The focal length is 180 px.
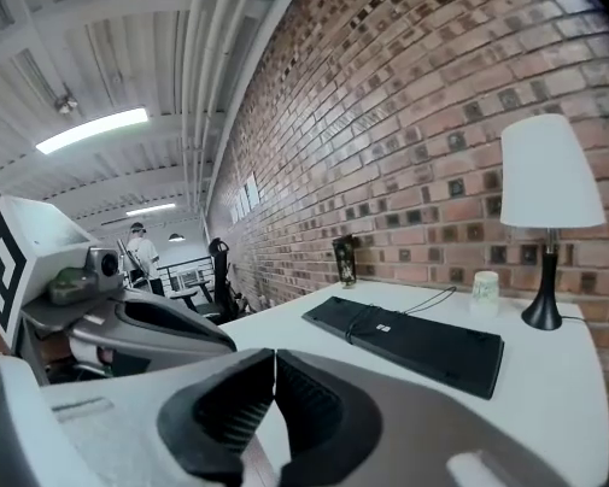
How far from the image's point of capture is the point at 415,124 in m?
0.476

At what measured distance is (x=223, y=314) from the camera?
4.736 ft

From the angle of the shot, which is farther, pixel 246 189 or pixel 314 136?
pixel 246 189

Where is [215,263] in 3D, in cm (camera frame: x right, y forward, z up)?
(-79.1, 148.5, -17.2)

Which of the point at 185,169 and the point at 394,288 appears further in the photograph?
the point at 185,169

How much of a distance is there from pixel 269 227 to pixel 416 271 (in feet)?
3.752

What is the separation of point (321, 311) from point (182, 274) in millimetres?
4066

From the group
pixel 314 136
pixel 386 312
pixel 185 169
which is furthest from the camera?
pixel 185 169

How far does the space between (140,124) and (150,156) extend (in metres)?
1.199

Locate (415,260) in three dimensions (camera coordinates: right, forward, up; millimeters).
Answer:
(370, 572, -53)

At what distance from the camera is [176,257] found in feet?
12.502

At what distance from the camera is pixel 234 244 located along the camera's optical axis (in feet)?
8.793

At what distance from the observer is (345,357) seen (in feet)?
1.008

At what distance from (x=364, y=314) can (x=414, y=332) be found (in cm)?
12.9

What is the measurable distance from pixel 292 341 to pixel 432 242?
0.497 metres

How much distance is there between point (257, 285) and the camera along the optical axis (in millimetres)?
2082

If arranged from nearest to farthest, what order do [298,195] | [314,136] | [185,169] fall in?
[314,136] → [298,195] → [185,169]

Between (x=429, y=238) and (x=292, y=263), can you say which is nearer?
(x=429, y=238)

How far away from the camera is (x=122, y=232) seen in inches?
128.69

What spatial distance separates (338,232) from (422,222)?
383 mm

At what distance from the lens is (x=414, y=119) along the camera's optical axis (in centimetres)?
47.4

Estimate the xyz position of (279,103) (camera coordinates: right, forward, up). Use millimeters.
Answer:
(-133, 1014, 904)

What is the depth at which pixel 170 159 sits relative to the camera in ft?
9.387
